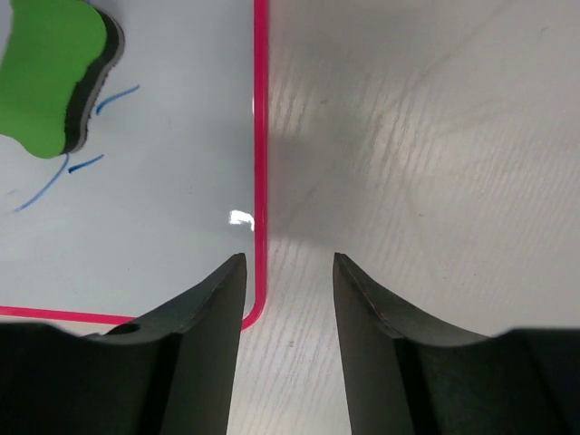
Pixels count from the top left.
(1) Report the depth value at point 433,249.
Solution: Approx. 0.181 m
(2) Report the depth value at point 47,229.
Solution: Approx. 0.196 m
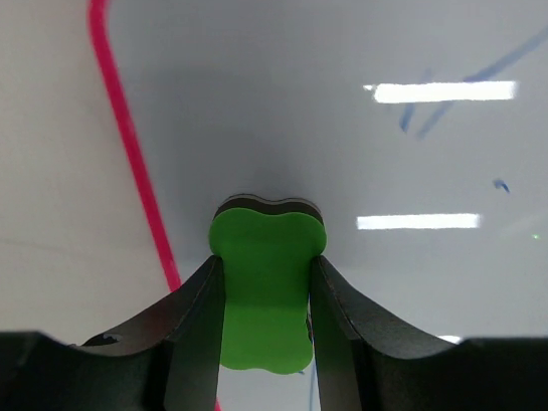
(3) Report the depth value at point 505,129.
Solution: Approx. 0.128 m
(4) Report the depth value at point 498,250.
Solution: Approx. 0.146 m
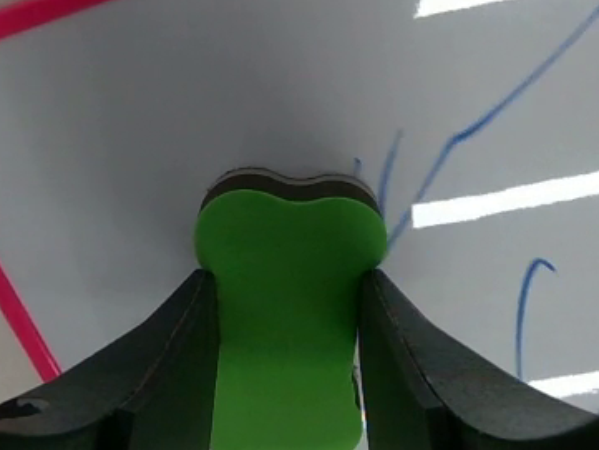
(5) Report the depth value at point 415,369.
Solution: Approx. 0.090 m
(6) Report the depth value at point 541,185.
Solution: Approx. 0.146 m
